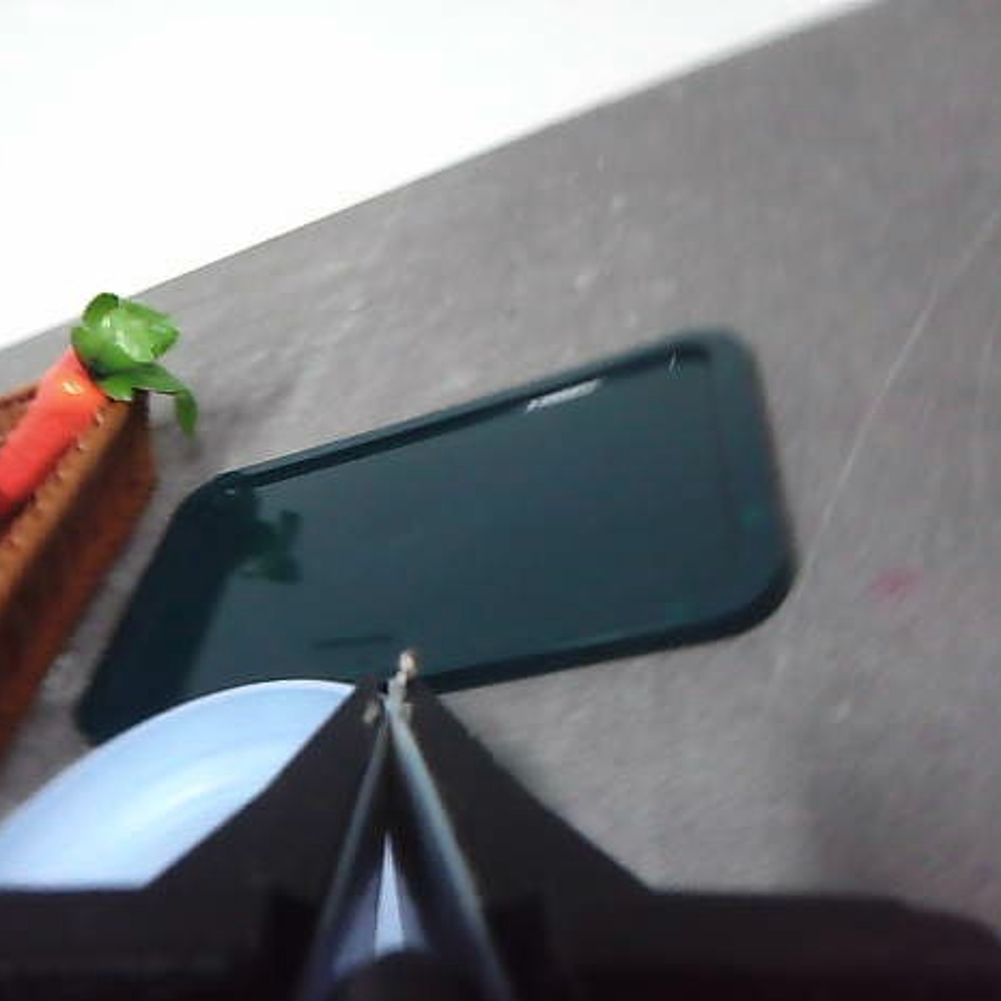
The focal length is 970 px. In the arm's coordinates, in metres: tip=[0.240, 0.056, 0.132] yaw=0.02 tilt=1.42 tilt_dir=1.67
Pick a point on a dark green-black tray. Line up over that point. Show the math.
Dark green-black tray: at (470, 528)
Where the gripper would land: below the image
Offset right in the image ≈ -0.015 m
Offset up in the image ≈ 0.206 m
Image right, in the arm's axes = (cos(yaw), sin(yaw)) = (cos(0.02), sin(0.02)) = (1.000, 0.020)
Image up, in the arm's axes = (-sin(yaw), cos(yaw)) = (-0.020, 1.000)
Move = offset right × image right + offset up × image up = -0.015 × (1.000, 0.020) + 0.206 × (-0.020, 1.000) = (-0.019, 0.206) m
Target = tip + move = (0.240, 0.056) + (-0.019, 0.206) = (0.221, 0.262) m
Length of the move = √((-0.019)² + 0.206²) = 0.207 m
Lined up already (within 0.02 m)? 0.207 ≥ 0.02, so no
